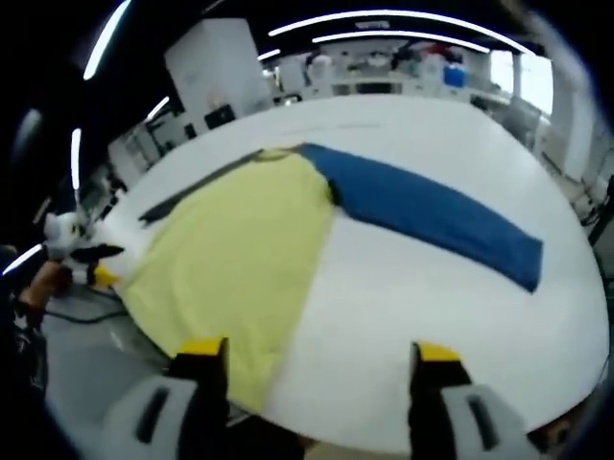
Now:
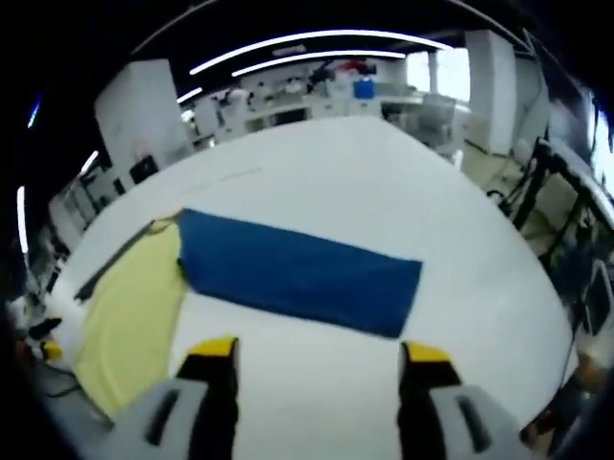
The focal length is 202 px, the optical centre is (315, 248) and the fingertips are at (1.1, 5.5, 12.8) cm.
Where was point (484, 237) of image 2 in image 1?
[569, 238]
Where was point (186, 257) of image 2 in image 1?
[329, 181]
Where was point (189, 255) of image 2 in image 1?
[330, 180]
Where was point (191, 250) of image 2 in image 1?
[331, 177]
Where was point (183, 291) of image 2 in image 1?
[331, 215]
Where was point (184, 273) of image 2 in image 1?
[334, 196]
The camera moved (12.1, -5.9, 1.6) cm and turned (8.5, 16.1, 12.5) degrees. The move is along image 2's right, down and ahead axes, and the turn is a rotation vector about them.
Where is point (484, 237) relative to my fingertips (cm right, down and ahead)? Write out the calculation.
Match in image 1: (569, 238)
Lens distortion: too large to triangulate
Estimated depth ≈ 19.7 cm
Right of the camera ≈ 22.5 cm
Down from the camera ≈ -1.6 cm
Offset = (right, down, depth) - fingertips = (22.5, -1.6, 19.7) - (1.1, 5.5, 12.8) = (21.4, -7.1, 6.9) cm
Between the fingers? no
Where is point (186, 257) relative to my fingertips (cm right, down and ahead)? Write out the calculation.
Match in image 1: (329, 181)
Lens distortion: too large to triangulate
Estimated depth ≈ 24.2 cm
Right of the camera ≈ -18.1 cm
Down from the camera ≈ 1.2 cm
Offset = (right, down, depth) - fingertips = (-18.1, 1.2, 24.2) - (1.1, 5.5, 12.8) = (-19.2, -4.3, 11.4) cm
Between the fingers? no
